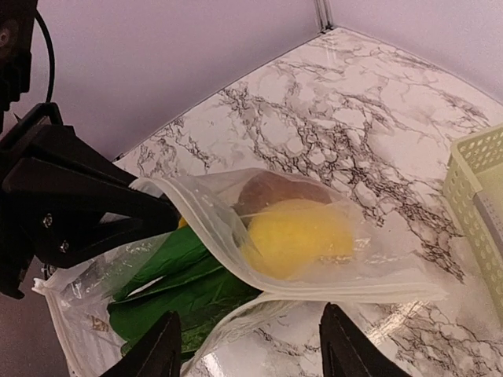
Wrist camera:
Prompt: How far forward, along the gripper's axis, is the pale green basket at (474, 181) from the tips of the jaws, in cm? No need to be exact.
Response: 12

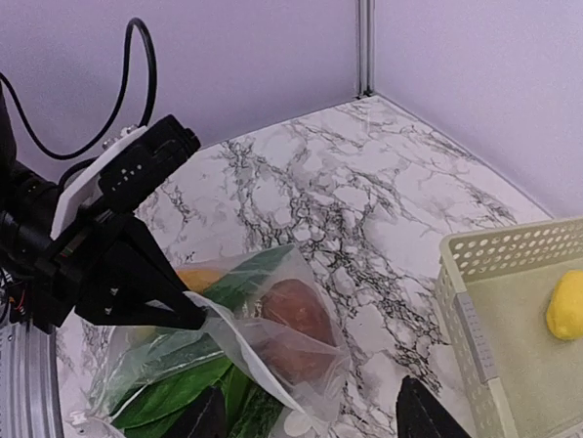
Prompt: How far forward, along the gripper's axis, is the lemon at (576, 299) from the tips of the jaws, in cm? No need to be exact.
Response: 14

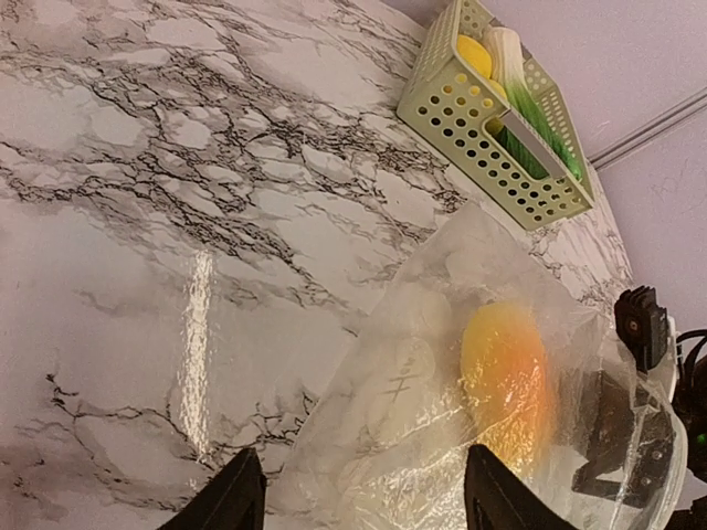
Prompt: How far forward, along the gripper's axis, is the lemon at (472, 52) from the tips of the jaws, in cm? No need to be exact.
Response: 35

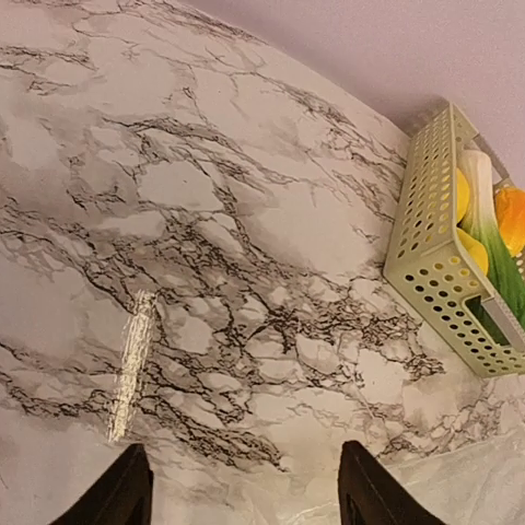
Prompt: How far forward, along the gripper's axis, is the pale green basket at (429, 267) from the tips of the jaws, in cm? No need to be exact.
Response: 18

